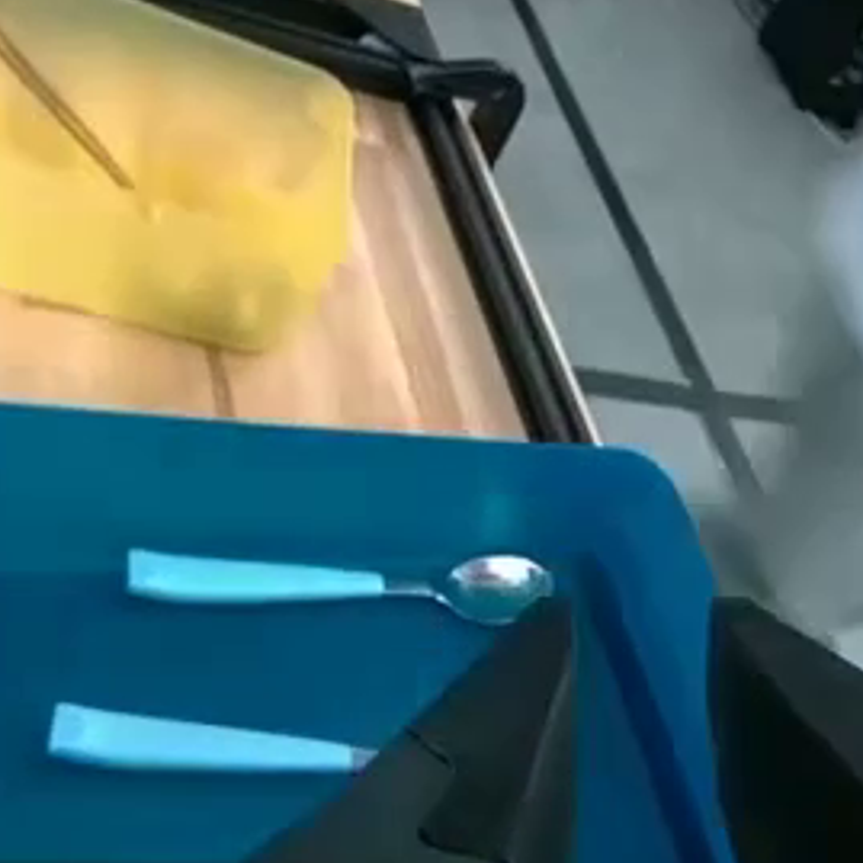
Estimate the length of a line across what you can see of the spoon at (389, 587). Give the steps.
Actual span ≈ 15.2 cm
Opposite edges: (129, 583), (549, 591)
Span in the image = √((549 − 129)² + (591 − 583)²) = 420 px
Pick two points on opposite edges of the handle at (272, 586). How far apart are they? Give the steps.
Actual span ≈ 8.1 cm
Opposite edges: (131, 573), (370, 596)
Span in the image = √((370 − 131)² + (596 − 573)²) = 240 px
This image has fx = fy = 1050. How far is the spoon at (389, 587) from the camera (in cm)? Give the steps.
Depth = focal length × actual span / span in the image = 1050 × 15.2 / 420 = 38.0 cm
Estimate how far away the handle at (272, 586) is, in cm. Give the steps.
Depth = focal length × actual span / span in the image = 1050 × 8.1 / 240 = 35.4 cm
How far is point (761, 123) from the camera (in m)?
3.14
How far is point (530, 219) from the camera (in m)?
2.22
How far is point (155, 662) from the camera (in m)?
0.33
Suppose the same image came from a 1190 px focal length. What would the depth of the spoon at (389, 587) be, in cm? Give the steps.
Depth = focal length × actual span / span in the image = 1190 × 15.2 / 420 = 43.1 cm
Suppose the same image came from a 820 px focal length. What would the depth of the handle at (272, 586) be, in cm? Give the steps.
Depth = focal length × actual span / span in the image = 820 × 8.1 / 240 = 27.7 cm
